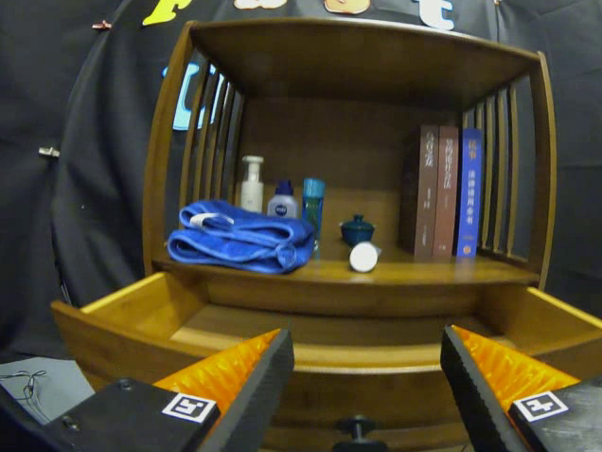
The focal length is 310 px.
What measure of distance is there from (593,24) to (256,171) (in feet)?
3.999

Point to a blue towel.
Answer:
(240, 238)

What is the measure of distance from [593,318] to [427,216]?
1.174 ft

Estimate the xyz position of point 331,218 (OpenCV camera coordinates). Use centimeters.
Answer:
(7.0, -2.0, 70.7)

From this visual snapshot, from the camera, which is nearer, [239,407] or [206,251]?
[239,407]

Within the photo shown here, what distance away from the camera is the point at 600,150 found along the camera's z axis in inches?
22.03

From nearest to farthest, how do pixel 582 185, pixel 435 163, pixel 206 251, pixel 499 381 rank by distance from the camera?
pixel 499 381 → pixel 206 251 → pixel 435 163 → pixel 582 185

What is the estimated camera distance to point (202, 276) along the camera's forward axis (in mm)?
487

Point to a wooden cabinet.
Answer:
(349, 290)

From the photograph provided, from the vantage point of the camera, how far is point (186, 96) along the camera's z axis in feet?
3.339

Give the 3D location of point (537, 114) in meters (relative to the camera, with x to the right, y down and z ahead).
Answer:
(0.339, -0.190, 0.330)

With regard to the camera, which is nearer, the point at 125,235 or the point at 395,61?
the point at 395,61

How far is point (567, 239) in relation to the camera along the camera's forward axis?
702mm

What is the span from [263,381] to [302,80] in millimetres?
606

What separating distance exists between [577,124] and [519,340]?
2.825 feet

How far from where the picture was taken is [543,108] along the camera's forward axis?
12.32 inches

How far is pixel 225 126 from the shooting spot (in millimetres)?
607

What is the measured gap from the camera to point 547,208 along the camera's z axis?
0.317 meters

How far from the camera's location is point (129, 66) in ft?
3.320
